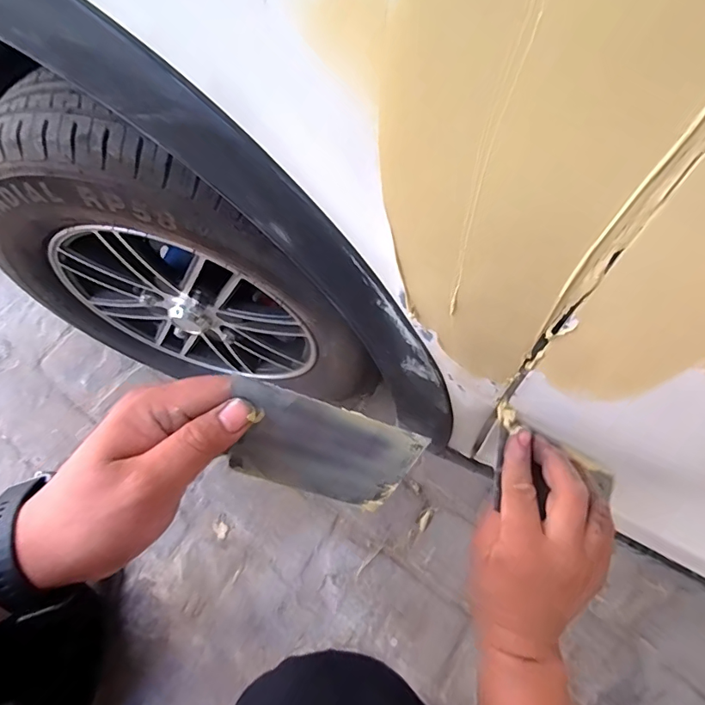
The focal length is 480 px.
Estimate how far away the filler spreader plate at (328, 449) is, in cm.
30.1
